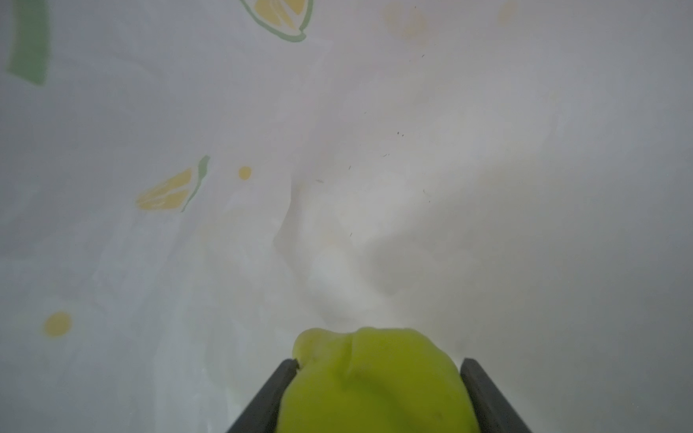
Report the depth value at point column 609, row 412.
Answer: It's roughly 96 millimetres from the lens.
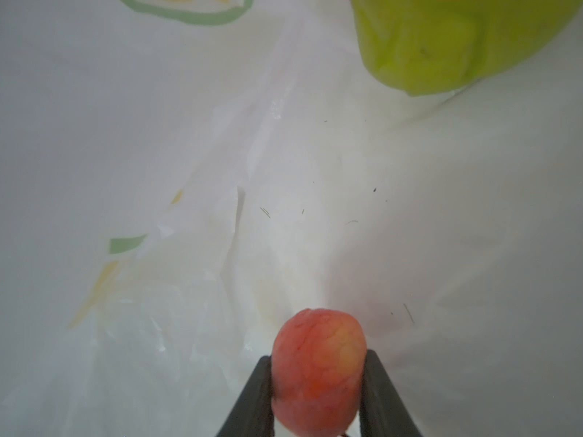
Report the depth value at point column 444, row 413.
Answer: It's roughly 82 millimetres from the lens.
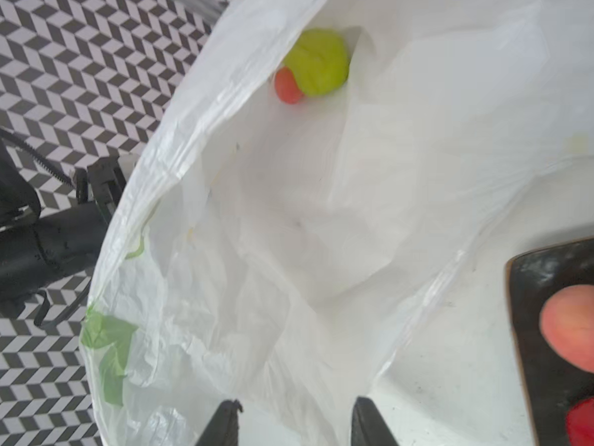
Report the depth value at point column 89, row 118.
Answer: It's roughly 580 millimetres from the lens.
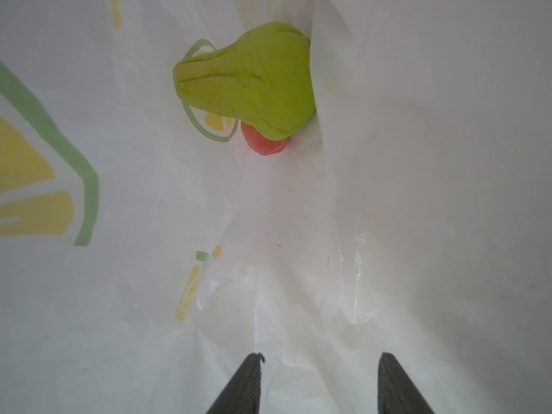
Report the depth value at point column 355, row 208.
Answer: It's roughly 134 millimetres from the lens.
